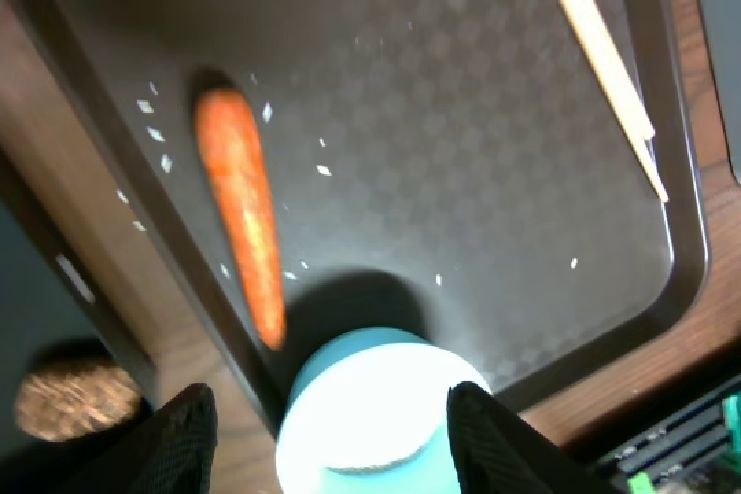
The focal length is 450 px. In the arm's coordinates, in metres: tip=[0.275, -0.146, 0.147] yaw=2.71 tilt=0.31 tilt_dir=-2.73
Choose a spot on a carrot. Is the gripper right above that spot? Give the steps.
Carrot: at (229, 148)
Going straight down, the gripper lands at: (274, 252)
Gap right in the image ≈ -0.020 m
Gap up in the image ≈ 0.051 m
Image right, in the arm's axes = (cos(yaw), sin(yaw)) = (cos(2.71), sin(2.71)) = (-0.908, 0.418)
Image up, in the arm's axes = (-sin(yaw), cos(yaw)) = (-0.418, -0.908)
Move = gap right * image right + gap up * image up = -0.020 * (-0.908, 0.418) + 0.051 * (-0.418, -0.908) = (-0.003, -0.055) m
New position = tip + move = (0.275, -0.146) + (-0.003, -0.055) = (0.272, -0.201) m
Length of the move = sqrt((-0.003)^2 + (-0.055)^2) = 0.055 m
Lined up (within 0.02 m)? 0.055 >= 0.02, so no
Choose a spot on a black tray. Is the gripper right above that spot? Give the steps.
Black tray: at (486, 187)
Going straight down, the gripper lands at: (274, 252)
Gap right in the image ≈ 0.124 m
Gap up in the image ≈ 0.031 m
Image right, in the arm's axes = (cos(yaw), sin(yaw)) = (cos(2.71), sin(2.71)) = (-0.908, 0.418)
Image up, in the arm's axes = (-sin(yaw), cos(yaw)) = (-0.418, -0.908)
Move = gap right * image right + gap up * image up = 0.124 * (-0.908, 0.418) + 0.031 * (-0.418, -0.908) = (-0.126, 0.024) m
New position = tip + move = (0.275, -0.146) + (-0.126, 0.024) = (0.149, -0.122) m
Length of the move = sqrt((-0.126)^2 + 0.024^2) = 0.128 m
Lined up (within 0.02 m)? 0.128 >= 0.02, so no
